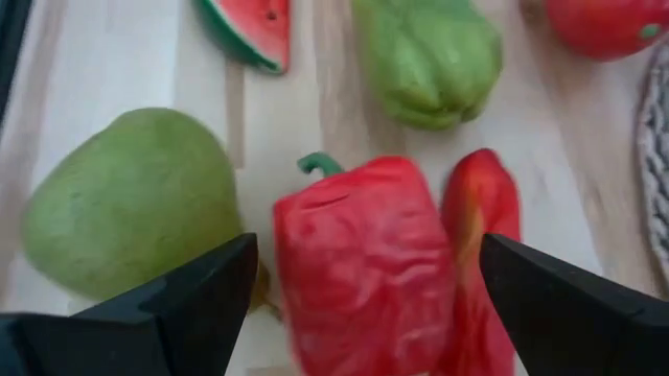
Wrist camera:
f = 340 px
Between the spot at pixel (140, 179) and the spot at pixel (601, 295), the one closer to the camera is the spot at pixel (601, 295).
In this image, the depth of the spot at pixel (373, 219) is roughly eleven centimetres.
From the camera's viewpoint, the farther of the spot at pixel (413, 32) and the spot at pixel (62, 60) is the spot at pixel (62, 60).
Measured from the camera, the spot at pixel (543, 132) is nineteen centimetres away.
